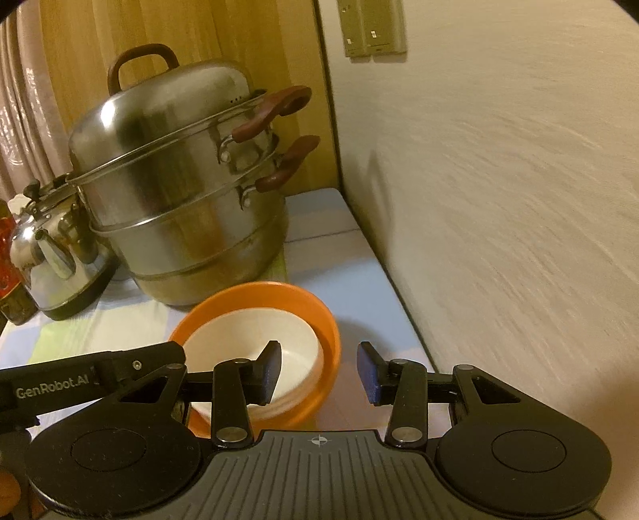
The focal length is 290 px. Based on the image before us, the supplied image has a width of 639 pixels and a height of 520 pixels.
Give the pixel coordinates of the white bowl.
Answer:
(243, 340)

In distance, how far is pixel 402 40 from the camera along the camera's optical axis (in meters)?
0.169

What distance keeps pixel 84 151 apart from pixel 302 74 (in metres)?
0.358

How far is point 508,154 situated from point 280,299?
20.9cm

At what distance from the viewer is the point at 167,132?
22.4 cm

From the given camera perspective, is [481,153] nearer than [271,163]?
Yes

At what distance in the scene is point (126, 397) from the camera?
0.066 m

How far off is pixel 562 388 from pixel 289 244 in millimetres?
383

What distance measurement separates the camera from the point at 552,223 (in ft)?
0.323

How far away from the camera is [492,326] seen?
162 millimetres

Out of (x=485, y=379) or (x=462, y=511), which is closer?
(x=462, y=511)

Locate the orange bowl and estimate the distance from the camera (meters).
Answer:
(319, 320), 0.232 meters

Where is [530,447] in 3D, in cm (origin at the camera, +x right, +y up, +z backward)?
(4.6, -3.7, -4.4)

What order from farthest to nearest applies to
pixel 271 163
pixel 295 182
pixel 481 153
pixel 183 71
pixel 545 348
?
pixel 295 182
pixel 271 163
pixel 183 71
pixel 481 153
pixel 545 348

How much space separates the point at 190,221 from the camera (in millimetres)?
276

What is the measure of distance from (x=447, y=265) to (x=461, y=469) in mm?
190

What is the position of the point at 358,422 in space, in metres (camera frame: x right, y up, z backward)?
(0.035, -0.121, -0.226)

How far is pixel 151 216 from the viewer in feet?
0.833

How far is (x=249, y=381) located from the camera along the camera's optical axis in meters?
0.088
